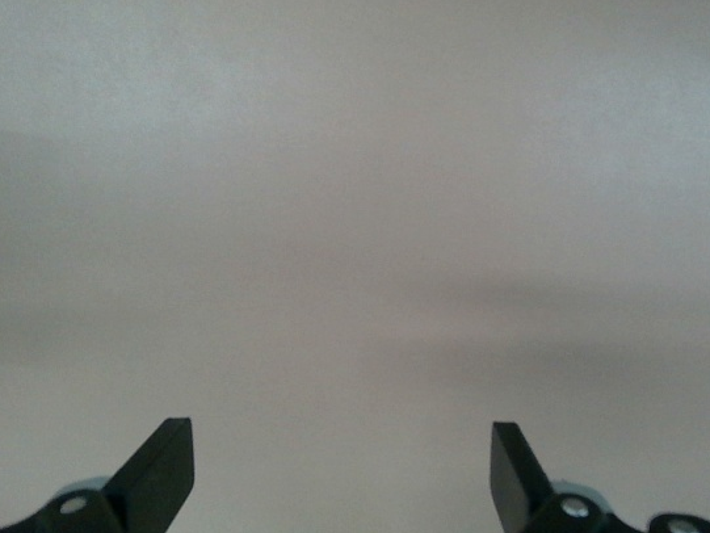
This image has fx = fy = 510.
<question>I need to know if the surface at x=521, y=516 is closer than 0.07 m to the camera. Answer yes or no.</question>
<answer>No.</answer>
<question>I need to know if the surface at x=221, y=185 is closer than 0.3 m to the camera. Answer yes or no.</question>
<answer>No.</answer>
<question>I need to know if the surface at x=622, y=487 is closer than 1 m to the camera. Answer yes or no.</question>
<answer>Yes.</answer>
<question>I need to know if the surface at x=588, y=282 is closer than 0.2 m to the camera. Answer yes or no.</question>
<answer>No.</answer>
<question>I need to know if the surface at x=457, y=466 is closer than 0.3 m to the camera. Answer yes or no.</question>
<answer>No.</answer>
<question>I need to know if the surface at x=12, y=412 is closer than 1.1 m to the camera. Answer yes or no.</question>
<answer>Yes.</answer>
